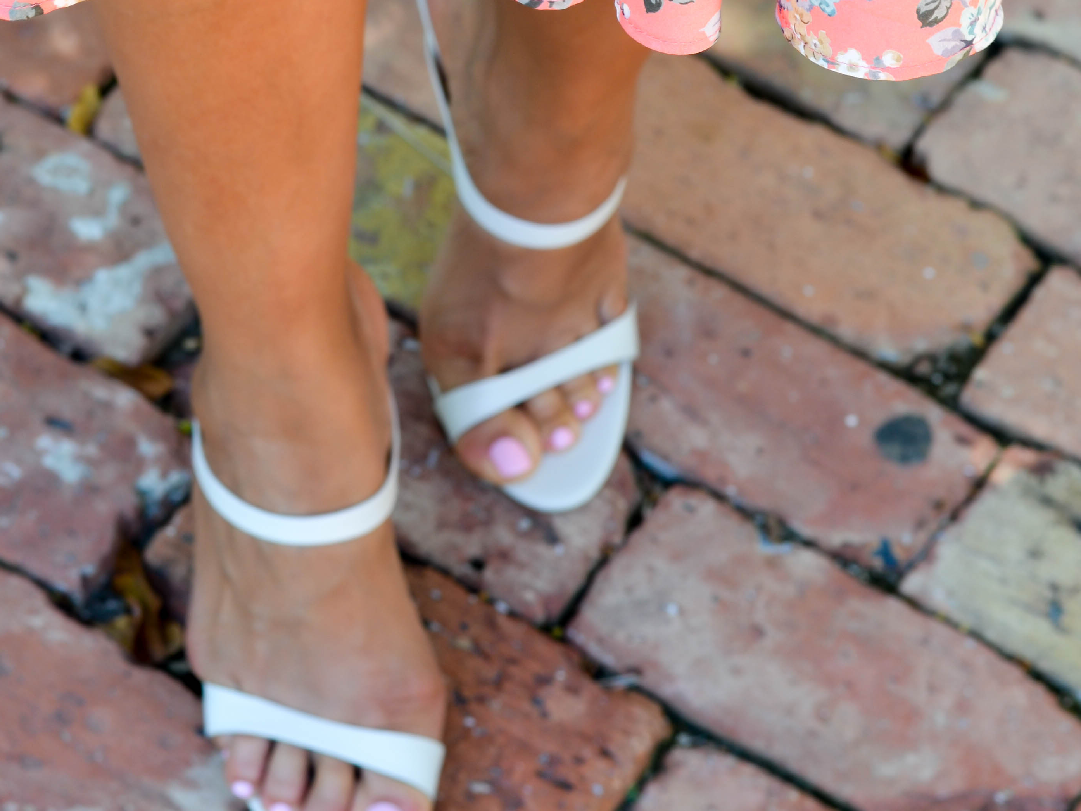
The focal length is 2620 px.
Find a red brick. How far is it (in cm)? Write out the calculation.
Location: (500, 723)
Edges: (175, 516), (623, 799)
Span in pixels = sqrt((623 - 175)^2 + (799 - 516)^2) = 530 px
Actual span: about 19.2 cm
Depth = focal length * actual span / span in pixels = 2620 * 19.2 / 530 = 94.9 cm
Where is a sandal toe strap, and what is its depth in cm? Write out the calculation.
Location: (324, 736)
Edges: (202, 702), (439, 769)
Span in pixels = sqrt((439 - 202)^2 + (769 - 702)^2) = 246 px
Actual span: about 8.7 cm
Depth = focal length * actual span / span in pixels = 2620 * 8.7 / 246 = 92.7 cm
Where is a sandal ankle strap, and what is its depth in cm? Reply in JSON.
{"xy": [460, 171], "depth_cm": 103.1}
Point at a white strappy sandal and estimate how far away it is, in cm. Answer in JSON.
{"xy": [552, 367], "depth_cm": 101.9}
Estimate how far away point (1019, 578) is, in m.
0.998
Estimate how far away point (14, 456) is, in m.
1.009
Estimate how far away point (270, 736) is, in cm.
92.4
